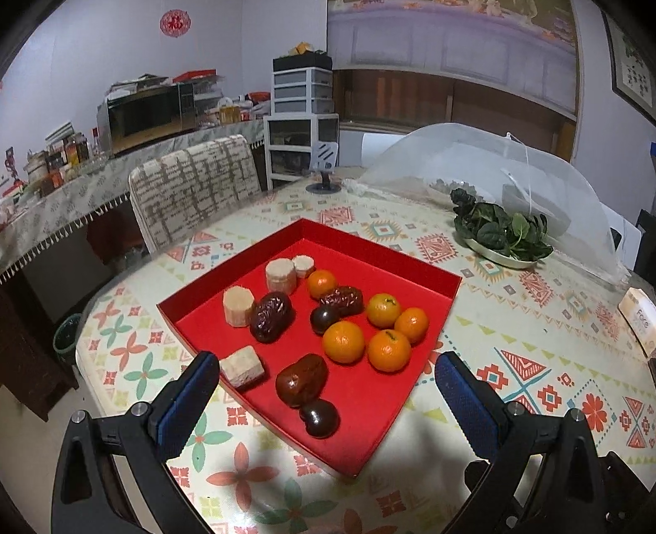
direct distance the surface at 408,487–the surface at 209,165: 741 mm
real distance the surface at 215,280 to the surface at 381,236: 255 mm
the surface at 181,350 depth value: 213 mm
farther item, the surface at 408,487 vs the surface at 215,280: the surface at 215,280
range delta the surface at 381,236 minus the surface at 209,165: -201 mm
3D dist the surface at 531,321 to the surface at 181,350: 406 mm
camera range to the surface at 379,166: 538 mm
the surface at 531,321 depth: 244 mm
